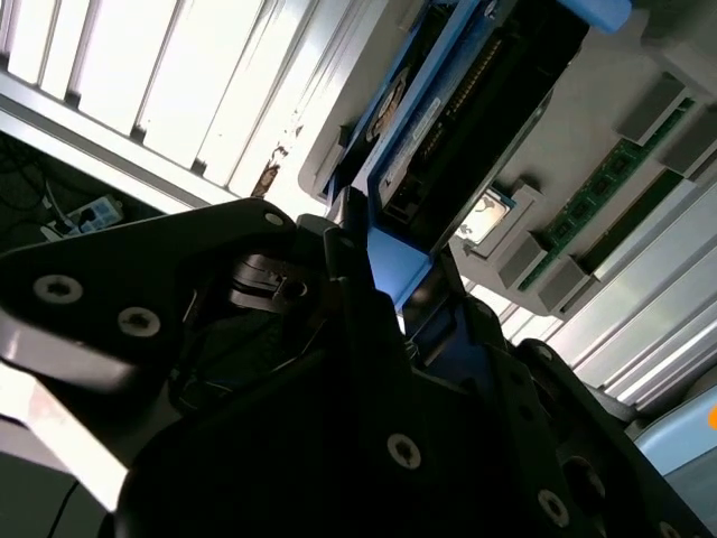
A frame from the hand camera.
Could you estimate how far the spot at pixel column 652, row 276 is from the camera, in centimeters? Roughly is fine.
~31 cm
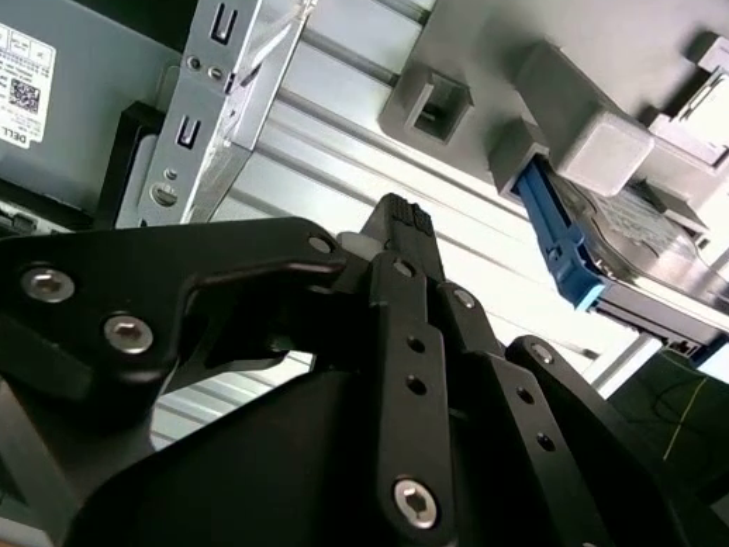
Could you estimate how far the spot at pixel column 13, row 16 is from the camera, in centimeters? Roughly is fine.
~18 cm
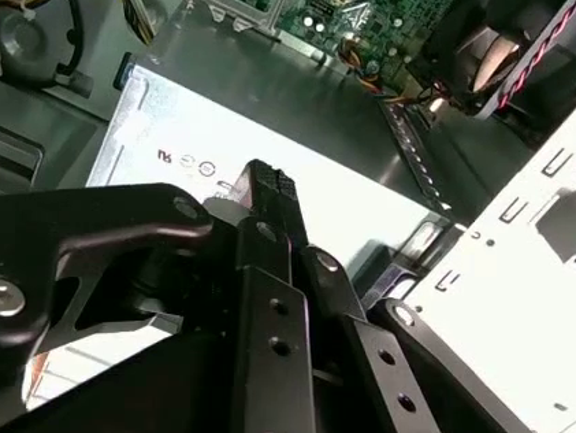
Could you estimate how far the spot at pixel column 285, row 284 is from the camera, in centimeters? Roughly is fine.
~10 cm
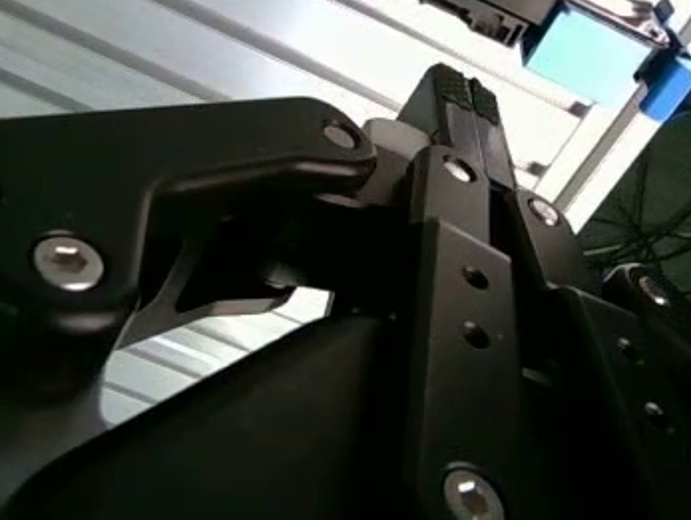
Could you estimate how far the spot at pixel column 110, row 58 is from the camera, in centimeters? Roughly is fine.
~39 cm
